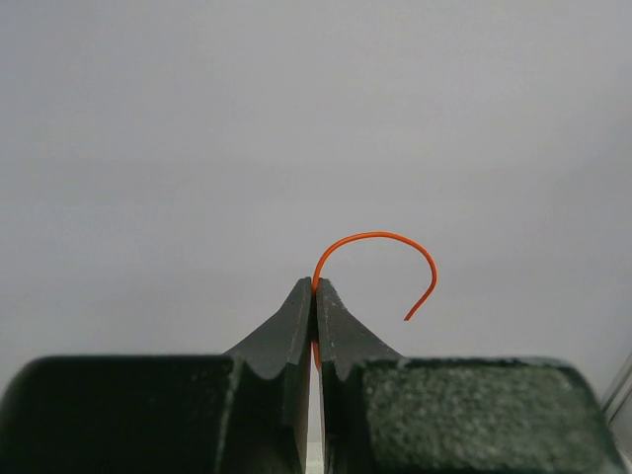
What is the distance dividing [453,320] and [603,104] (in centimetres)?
38.0

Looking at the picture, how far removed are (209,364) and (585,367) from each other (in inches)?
38.78

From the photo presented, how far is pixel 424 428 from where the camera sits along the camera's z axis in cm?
3.0

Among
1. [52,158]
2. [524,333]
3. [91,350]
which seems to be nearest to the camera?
[52,158]

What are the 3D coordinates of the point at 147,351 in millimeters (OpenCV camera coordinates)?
(-254, 160, 572)

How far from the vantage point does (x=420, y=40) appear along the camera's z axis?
1.412ft

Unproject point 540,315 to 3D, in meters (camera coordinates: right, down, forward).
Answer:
(0.401, 0.131, 0.693)

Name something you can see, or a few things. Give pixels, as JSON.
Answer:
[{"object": "orange wire", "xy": [378, 234]}]

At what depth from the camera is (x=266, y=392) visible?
0.146 feet

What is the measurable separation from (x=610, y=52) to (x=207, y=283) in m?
0.59

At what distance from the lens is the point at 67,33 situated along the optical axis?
0.37 m

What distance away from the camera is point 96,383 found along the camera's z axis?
0.107ft

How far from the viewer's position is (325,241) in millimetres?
535

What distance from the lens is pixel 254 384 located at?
3.9 cm

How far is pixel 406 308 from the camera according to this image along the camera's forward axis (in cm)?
62.4

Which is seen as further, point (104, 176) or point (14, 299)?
point (14, 299)

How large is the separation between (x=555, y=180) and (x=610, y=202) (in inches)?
4.79

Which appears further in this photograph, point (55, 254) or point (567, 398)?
point (55, 254)
